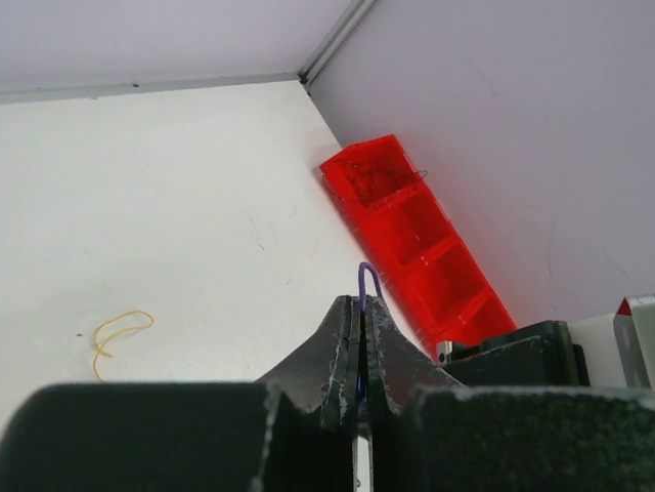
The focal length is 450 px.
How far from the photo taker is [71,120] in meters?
0.610

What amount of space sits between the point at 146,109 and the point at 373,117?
422mm

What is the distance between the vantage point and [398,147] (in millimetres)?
870

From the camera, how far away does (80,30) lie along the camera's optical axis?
1.827ft

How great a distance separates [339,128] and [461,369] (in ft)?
2.648

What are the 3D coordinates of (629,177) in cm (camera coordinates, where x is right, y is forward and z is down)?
(45.4, 62.5, -10.3)

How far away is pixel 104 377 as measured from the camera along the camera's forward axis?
50.3 cm

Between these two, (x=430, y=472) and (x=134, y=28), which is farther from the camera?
(x=134, y=28)

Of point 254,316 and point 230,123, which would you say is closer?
point 254,316

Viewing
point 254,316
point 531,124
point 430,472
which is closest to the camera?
point 430,472

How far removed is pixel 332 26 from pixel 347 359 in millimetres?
868

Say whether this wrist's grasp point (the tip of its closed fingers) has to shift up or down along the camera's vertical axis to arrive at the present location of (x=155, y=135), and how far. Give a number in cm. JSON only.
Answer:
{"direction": "up", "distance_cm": 17.9}

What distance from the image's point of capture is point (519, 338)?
0.215m

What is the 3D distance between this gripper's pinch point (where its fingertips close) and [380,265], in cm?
66.6

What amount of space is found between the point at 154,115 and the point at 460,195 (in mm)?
536

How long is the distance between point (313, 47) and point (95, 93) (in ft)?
1.347

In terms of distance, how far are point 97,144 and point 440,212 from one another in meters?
0.584

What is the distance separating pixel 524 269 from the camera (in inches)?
31.14

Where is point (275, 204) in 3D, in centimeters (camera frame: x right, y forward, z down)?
(-8.2, 73.7, -6.7)

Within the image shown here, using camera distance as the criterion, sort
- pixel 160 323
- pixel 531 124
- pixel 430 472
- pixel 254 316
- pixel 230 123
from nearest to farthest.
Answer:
pixel 430 472 < pixel 160 323 < pixel 254 316 < pixel 531 124 < pixel 230 123

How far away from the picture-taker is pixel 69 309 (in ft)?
1.685

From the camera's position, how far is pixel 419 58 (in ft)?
2.572

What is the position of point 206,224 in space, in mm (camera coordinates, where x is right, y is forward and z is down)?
(-170, 651, -30)

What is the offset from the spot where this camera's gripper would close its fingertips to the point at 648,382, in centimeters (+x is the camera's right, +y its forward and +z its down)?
(10.5, 0.2, 3.0)

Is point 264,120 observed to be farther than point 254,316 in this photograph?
Yes

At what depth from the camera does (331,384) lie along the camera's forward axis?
75mm

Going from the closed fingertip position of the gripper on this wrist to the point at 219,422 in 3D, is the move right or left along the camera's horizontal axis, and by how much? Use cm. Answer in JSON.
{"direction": "left", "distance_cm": 2.0}
